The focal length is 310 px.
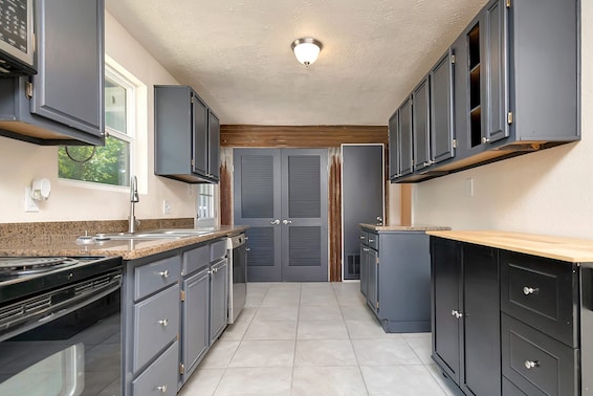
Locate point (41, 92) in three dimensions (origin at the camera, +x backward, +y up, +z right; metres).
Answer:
(-1.21, 0.40, -0.96)

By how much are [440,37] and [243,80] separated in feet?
6.03

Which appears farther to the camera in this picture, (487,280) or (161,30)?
(161,30)

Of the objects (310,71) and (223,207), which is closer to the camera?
(310,71)

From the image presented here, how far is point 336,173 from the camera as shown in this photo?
15.8 feet

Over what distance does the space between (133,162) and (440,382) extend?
2.72m

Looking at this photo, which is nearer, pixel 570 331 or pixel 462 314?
pixel 570 331

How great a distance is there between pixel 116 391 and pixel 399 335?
215 centimetres

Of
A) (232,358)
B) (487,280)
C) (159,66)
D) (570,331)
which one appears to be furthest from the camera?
(159,66)

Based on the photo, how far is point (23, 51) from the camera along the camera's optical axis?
1.09 metres

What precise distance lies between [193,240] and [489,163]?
2.08 meters

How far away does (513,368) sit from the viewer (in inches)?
47.2

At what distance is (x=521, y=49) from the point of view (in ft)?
4.67

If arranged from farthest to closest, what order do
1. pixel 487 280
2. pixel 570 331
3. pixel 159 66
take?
pixel 159 66 > pixel 487 280 > pixel 570 331

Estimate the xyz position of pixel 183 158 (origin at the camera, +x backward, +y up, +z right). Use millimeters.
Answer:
(-2767, 347, -989)

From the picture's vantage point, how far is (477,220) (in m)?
2.32

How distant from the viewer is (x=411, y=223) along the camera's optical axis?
437cm

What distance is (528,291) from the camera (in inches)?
43.6

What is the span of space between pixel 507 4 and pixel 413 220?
282 centimetres

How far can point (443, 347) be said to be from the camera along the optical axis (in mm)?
1870

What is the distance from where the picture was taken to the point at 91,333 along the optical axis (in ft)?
3.55

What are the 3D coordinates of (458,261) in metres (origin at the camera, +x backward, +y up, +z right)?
(-1.67, -0.35, 0.90)

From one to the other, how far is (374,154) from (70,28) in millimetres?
4040
